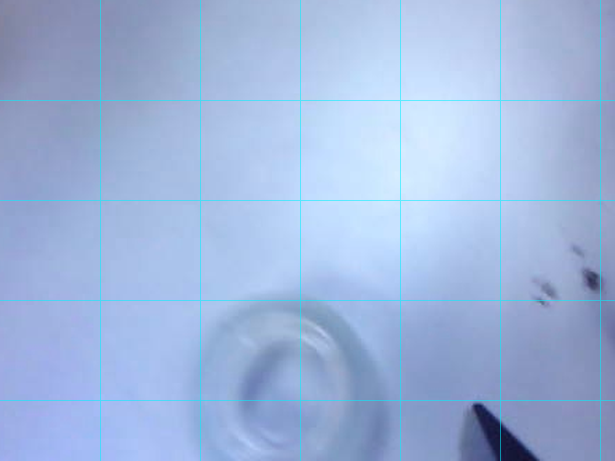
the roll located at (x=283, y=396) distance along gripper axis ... 52 mm.
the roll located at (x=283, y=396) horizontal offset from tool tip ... 9 mm to the right.
